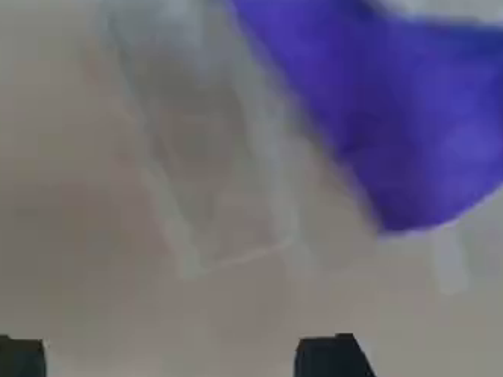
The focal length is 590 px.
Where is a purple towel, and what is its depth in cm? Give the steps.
Location: (431, 108)
Opposite edges: (394, 230), (438, 20)
Apparent size = √((438 - 394)² + (230 - 20)²) = 215 px
Physical size ≈ 13.0 cm
Distance = focal length × physical size / apparent size = 590 × 13.0 / 215 = 35.7 cm
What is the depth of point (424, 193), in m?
0.344
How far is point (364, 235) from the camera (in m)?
0.513
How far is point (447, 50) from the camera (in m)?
0.315
